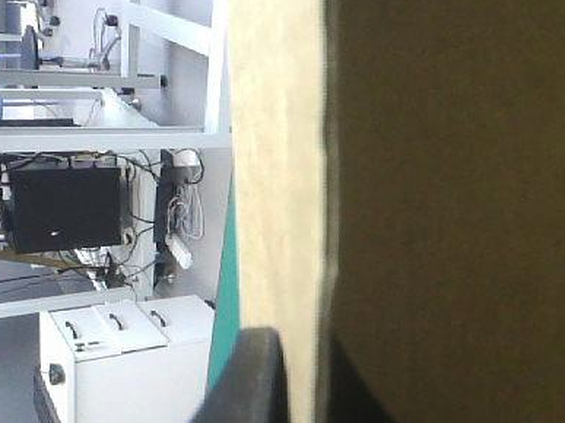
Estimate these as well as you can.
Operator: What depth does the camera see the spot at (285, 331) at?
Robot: 0.11 m
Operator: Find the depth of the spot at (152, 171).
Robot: 2.90 m
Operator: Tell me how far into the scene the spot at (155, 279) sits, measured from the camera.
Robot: 3.21 m
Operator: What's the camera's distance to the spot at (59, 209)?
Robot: 2.87 m
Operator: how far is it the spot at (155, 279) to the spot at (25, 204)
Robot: 0.68 m
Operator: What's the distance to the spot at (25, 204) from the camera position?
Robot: 2.81 m
